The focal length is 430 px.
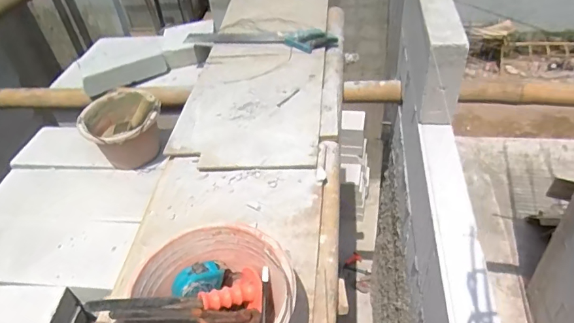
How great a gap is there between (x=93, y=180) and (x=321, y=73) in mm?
771

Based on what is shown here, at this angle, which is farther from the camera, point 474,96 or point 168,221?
point 474,96

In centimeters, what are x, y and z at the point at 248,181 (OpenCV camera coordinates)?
(-8.8, 4.6, 99.2)

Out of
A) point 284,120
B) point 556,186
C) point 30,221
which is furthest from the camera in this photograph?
point 556,186

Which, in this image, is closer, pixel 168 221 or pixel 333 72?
pixel 168 221

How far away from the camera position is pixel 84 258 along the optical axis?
1.113 metres

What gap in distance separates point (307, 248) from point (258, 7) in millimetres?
1135

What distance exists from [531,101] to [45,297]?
1.432m

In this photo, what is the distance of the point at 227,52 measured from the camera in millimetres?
1466

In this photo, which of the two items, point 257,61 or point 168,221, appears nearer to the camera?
point 168,221

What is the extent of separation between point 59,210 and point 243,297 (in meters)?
0.794

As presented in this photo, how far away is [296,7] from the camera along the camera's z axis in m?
1.597

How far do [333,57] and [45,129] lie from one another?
1.057 meters

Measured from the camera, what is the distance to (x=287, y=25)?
1.527 m

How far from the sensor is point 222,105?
47.44 inches

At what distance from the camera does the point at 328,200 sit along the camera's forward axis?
94.0cm

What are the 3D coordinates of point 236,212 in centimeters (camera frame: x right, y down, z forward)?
(-10.8, 11.0, 92.3)

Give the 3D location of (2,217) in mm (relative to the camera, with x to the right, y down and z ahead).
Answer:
(-809, 159, 1228)

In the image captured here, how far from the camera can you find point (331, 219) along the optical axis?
911mm

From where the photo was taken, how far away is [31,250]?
1.156m

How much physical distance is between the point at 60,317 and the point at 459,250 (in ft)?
2.933

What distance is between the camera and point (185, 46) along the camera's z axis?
1.624 metres

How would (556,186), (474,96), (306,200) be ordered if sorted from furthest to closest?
(556,186) → (474,96) → (306,200)
